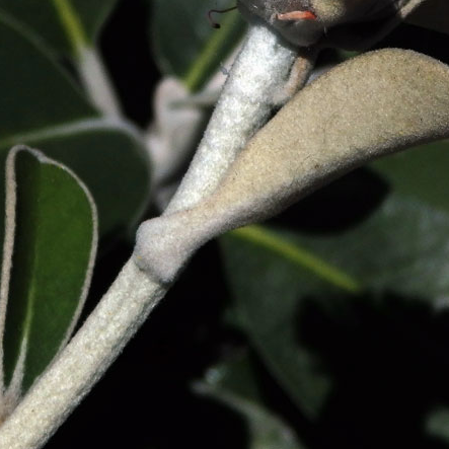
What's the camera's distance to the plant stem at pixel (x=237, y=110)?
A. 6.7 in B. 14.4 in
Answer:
A
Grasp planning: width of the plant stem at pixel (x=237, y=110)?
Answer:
0.2 in.
